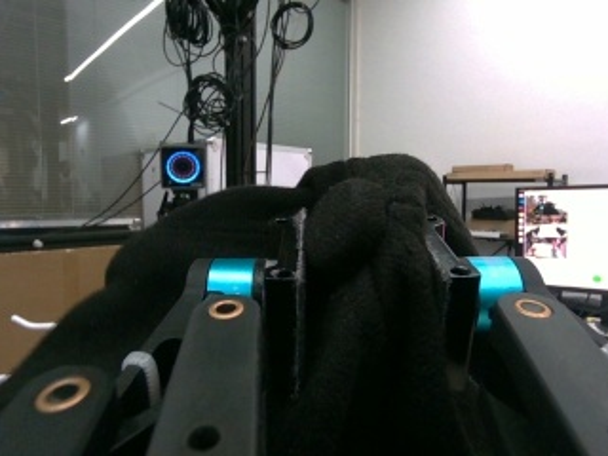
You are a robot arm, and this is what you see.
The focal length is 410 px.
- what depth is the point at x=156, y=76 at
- roughly 2.87 m
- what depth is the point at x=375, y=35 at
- roughly 4.06 m
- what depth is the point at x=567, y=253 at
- roughly 1.44 m
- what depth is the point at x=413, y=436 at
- roughly 0.08 m
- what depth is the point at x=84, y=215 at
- roughly 2.66 m
